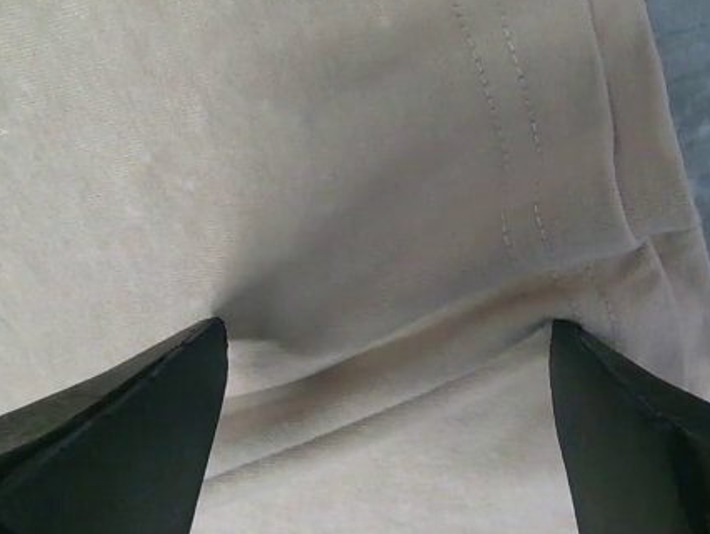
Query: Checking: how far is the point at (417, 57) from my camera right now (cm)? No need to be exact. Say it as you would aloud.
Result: Twelve centimetres.
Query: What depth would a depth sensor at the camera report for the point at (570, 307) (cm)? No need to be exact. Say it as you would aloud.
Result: Fourteen centimetres.
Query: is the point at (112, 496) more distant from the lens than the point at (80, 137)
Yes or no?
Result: No.
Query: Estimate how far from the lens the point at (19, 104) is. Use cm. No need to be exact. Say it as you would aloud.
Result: Fourteen centimetres.
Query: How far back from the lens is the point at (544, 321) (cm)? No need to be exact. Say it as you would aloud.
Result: Fourteen centimetres.
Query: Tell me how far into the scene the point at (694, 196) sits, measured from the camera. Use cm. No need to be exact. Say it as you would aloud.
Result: Thirteen centimetres.
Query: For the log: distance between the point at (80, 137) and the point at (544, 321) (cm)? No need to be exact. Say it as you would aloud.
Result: Eleven centimetres.
